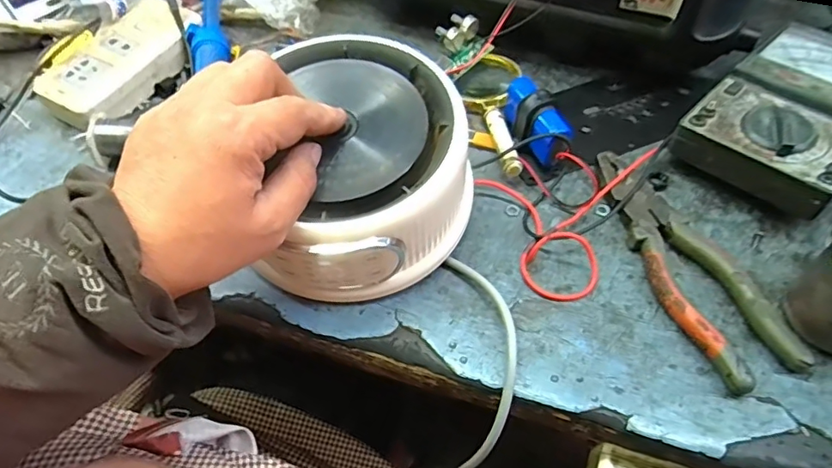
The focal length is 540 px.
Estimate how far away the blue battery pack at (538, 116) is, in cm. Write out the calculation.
Edges: (514, 78), (570, 140)
Physical size across the view: about 6.4 cm
Size in the image = sqrt((570 - 514)^2 + (140 - 78)^2) = 84 px
Distance = focal length * physical size / size in the image = 540 * 6.4 / 84 = 41.1 cm
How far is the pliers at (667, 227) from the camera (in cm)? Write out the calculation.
Edges: (610, 152), (786, 367)
Physical size across the view: about 18.7 cm
Size in the image = sqrt((786 - 610)^2 + (367 - 152)^2) = 278 px
Distance = focal length * physical size / size in the image = 540 * 18.7 / 278 = 36.3 cm
